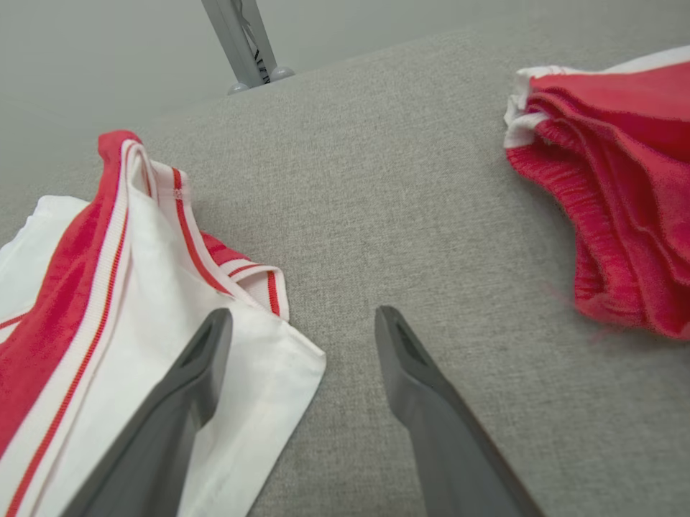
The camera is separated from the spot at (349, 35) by 49.7 cm.
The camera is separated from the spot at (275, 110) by 24.4 cm.
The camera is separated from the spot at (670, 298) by 9.9 cm.
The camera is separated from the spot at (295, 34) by 48.8 cm.
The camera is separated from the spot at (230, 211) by 18.5 cm.
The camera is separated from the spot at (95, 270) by 11.9 cm.
